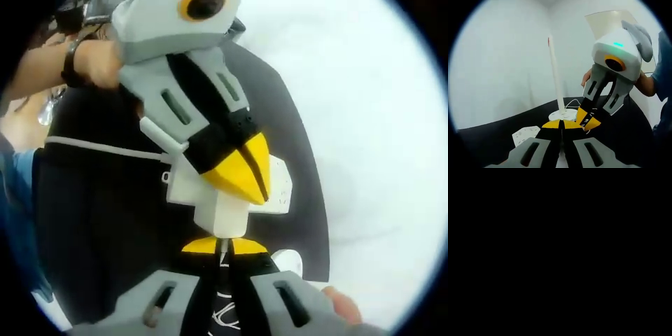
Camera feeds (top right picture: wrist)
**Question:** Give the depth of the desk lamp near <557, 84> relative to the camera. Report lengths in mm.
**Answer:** I'd say 326mm.

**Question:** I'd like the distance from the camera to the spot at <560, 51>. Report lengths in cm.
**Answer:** Around 76.7cm.

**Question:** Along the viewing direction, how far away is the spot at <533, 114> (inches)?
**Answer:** About 15.4in.

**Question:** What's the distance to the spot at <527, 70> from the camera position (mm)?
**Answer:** About 541mm from the camera.

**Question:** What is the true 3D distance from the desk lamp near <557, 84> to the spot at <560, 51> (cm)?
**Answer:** 57.7cm or so.

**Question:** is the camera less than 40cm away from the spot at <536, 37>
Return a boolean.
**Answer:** false

